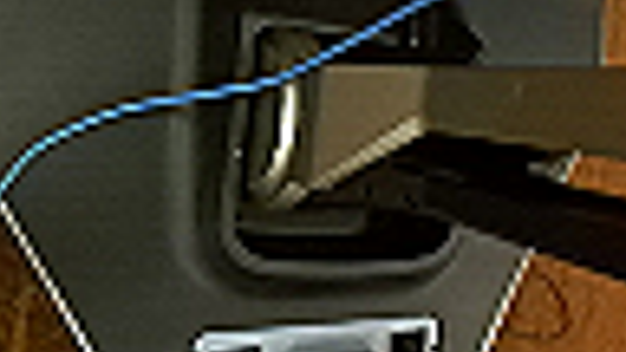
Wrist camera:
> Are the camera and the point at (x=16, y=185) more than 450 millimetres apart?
nope
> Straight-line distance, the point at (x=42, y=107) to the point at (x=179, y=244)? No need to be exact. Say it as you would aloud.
one hundred twenty-five millimetres
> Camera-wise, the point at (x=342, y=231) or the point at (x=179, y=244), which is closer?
the point at (x=179, y=244)
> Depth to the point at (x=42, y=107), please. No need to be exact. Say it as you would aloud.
three hundred sixty-two millimetres
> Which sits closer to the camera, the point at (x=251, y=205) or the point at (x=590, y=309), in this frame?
the point at (x=251, y=205)
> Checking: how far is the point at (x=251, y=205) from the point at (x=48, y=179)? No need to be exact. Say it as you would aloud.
one hundred fifty-three millimetres
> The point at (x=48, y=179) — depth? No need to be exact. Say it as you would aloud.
three hundred sixty-four millimetres
